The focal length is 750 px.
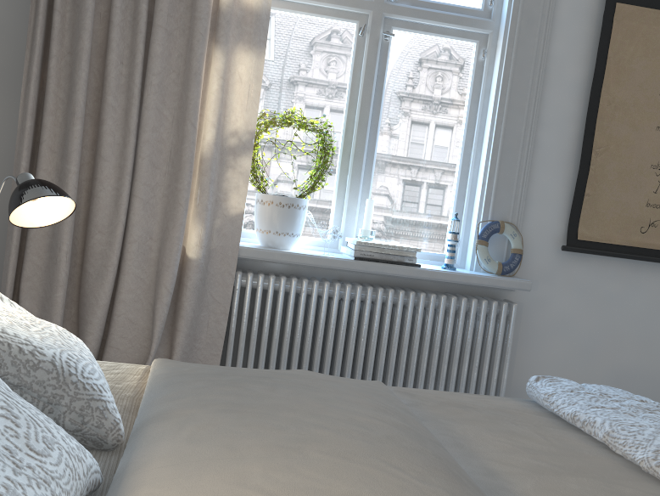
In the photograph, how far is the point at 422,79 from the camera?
127 inches

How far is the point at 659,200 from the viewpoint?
3226 millimetres

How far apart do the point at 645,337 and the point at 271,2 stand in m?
2.12

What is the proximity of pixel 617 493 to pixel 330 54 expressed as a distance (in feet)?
7.70

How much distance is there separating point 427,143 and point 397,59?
378mm

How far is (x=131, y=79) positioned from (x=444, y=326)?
5.07 feet

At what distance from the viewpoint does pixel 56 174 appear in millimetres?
2672

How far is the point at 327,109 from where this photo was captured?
3171mm

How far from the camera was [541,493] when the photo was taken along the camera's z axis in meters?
1.16

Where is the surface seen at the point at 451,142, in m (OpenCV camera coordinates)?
(0.52, -0.45, 3.25)

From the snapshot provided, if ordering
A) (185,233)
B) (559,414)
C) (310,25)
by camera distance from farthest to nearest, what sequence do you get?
1. (310,25)
2. (185,233)
3. (559,414)

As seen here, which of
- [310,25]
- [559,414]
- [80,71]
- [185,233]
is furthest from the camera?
[310,25]

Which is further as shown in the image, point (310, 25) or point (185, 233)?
point (310, 25)

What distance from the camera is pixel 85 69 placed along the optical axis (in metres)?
2.63

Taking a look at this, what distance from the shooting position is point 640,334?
3.30 m

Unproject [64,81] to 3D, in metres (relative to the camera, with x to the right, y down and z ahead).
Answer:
(-0.95, -0.59, 2.68)

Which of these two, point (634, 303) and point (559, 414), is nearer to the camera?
point (559, 414)

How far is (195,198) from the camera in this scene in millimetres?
2753

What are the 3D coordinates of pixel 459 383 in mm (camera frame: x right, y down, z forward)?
(533, 558, 3093)

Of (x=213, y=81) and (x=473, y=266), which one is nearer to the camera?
(x=213, y=81)

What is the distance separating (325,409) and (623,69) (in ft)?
8.14

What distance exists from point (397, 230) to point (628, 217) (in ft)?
3.22

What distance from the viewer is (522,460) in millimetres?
1301
